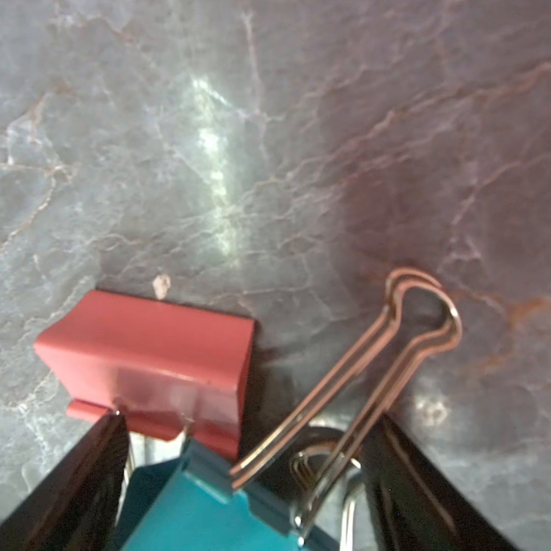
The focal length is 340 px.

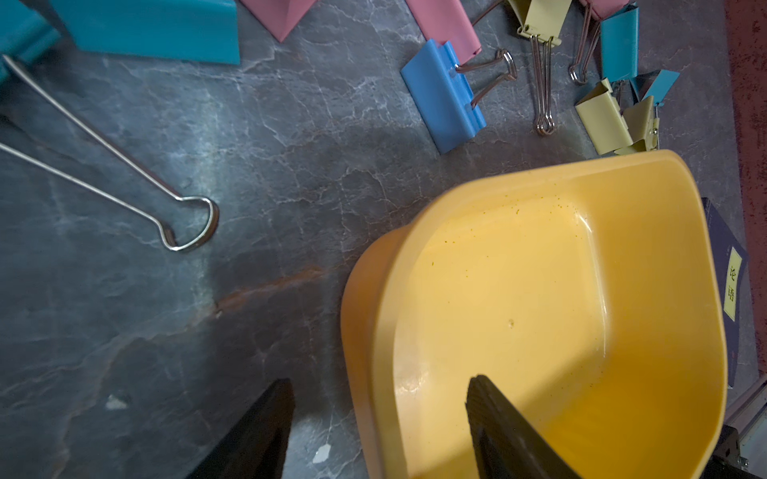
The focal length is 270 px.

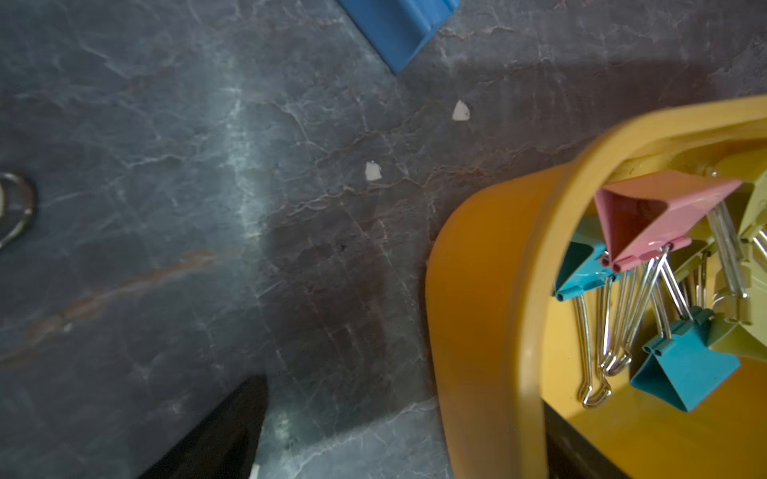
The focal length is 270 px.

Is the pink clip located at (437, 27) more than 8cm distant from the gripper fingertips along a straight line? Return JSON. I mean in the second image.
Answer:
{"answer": true}
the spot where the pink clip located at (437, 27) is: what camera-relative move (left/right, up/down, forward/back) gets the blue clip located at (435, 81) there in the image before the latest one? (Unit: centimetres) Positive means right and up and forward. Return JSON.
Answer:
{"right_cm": 0.5, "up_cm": 3.8, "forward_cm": 1.7}
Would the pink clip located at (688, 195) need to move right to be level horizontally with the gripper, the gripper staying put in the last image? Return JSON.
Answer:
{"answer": false}
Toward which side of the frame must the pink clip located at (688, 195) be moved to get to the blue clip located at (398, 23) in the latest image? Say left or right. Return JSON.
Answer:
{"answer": "left"}
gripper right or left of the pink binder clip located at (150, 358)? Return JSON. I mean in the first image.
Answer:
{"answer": "right"}
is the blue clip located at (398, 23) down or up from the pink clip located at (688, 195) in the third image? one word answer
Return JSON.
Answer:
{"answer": "up"}
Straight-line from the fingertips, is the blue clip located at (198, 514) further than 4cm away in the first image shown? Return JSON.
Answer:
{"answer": false}
